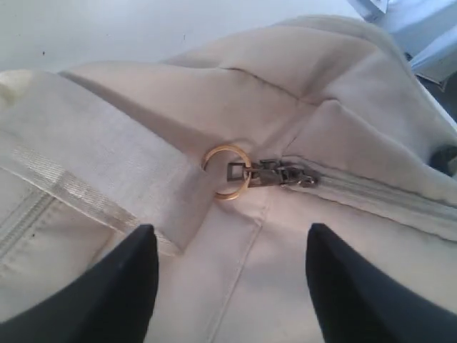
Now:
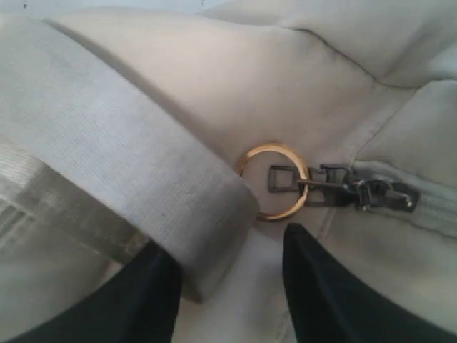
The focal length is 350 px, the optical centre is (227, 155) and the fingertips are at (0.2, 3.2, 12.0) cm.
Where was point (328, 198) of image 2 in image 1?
[263, 181]
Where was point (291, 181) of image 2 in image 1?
[241, 173]
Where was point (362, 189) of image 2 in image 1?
[282, 172]
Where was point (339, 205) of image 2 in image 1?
[269, 185]
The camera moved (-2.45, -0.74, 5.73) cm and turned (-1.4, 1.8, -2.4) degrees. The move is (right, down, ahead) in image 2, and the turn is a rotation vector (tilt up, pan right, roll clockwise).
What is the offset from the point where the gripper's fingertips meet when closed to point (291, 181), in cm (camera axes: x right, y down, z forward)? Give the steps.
Match in image 1: (241, 173)
Lens distortion: small
With the camera's turn undone = (241, 173) rotated by (1.4, -1.8, 2.4) degrees = (229, 165)
Shift in x = 229 - 291 = -62 px
Pixels from centre = 229 - 227 = 2 px
Depth = (focal length * move right - pixels from centre * move ahead) / shift = (350 * (-2.45) - 2 * 5.73) / (-62) = (-857.5 - 11.46) / (-62) = -868.96 / (-62) = 14.0 cm
Right of the camera = (x - centre x) * depth / focal length = (291 - 227) * 14.0 / 350 = 2.6 cm
Down from the camera = (y - centre y) * depth / focal length = (181 - 155) * 14.0 / 350 = 1.0 cm
Offset = (right, down, depth) - fingertips = (2.6, 1.0, 14.0) - (0.2, 3.2, 12.0) = (2.4, -2.2, 2.0) cm
Between the fingers? no
